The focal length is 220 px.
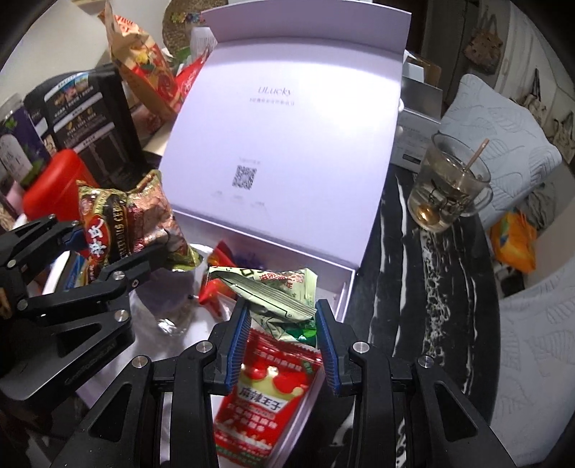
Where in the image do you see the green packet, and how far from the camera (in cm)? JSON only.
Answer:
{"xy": [276, 291], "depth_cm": 10.5}

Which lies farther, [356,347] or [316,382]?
[316,382]

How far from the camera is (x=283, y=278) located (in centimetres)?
10.9

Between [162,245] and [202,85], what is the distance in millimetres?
190

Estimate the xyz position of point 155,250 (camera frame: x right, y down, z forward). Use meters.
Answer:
(-0.081, 0.003, 0.124)

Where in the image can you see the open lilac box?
[344, 288]

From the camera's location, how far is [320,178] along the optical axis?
0.543 ft

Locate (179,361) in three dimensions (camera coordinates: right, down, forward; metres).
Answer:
(-0.037, 0.042, 0.066)

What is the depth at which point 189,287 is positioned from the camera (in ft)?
0.60

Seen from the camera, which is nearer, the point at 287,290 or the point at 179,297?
the point at 287,290

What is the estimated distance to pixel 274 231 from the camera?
0.18m

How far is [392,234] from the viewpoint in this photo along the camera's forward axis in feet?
0.82

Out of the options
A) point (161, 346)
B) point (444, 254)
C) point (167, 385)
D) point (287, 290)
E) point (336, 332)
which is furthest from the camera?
point (444, 254)

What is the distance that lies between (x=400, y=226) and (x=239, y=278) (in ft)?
0.76

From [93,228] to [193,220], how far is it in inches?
4.43

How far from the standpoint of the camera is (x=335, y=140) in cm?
16.0

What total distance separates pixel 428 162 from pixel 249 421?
30.2 cm

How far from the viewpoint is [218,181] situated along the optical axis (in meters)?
0.19

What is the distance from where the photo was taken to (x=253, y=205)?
18.0 cm
